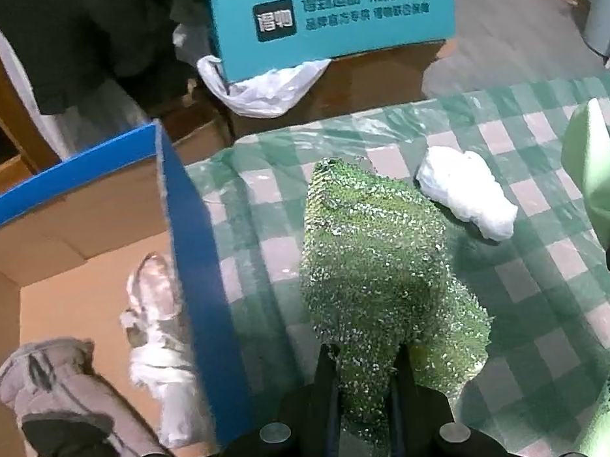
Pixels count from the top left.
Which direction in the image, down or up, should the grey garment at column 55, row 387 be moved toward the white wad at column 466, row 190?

up

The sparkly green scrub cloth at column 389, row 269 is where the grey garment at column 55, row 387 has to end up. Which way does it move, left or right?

right

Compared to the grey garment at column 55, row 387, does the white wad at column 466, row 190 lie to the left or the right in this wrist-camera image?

right

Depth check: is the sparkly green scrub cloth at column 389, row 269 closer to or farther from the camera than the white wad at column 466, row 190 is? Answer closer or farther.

closer

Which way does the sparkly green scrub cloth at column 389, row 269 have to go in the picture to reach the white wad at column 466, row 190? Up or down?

up

